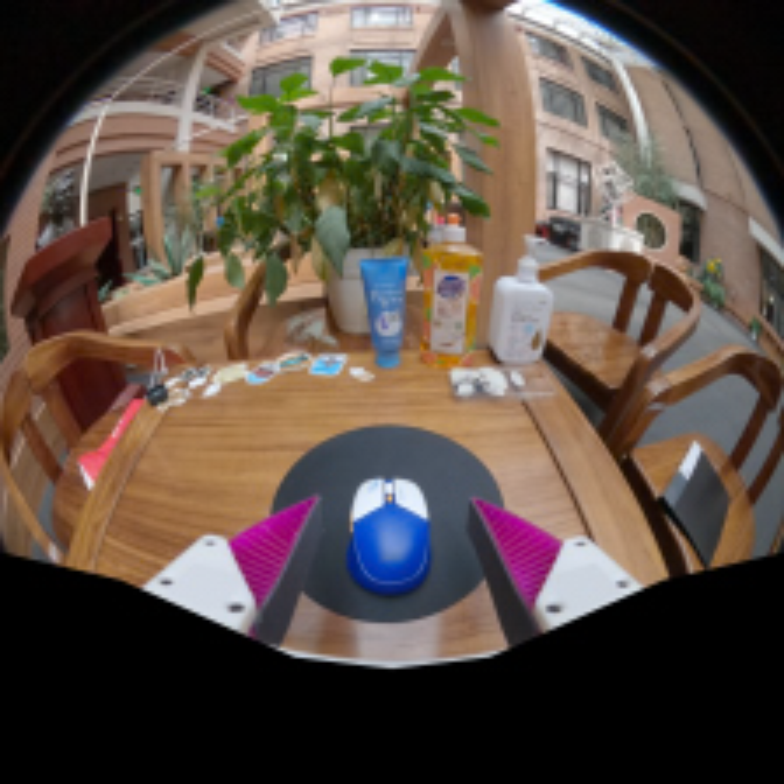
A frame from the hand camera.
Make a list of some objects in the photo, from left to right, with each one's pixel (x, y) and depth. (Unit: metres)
- black binder clip: [155, 390]; 0.393 m
- sticker: [232, 372]; 0.459 m
- sticker: [264, 372]; 0.454 m
- sticker: [299, 362]; 0.477 m
- sticker: [327, 362]; 0.475 m
- blue squeeze tube: [383, 278]; 0.388 m
- blue and white computer mouse: [390, 544]; 0.196 m
- round black mouse pad: [453, 477]; 0.286 m
- yellow soap bottle: [453, 271]; 0.369 m
- white pump bottle: [523, 306]; 0.398 m
- wooden chair: [593, 355]; 0.815 m

